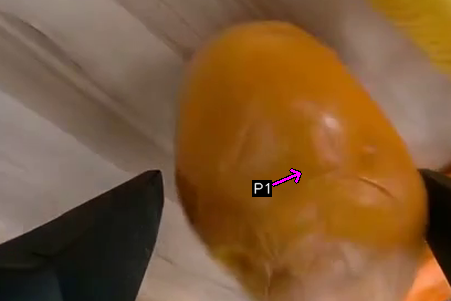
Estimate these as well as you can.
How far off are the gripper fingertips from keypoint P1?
2.9 centimetres.
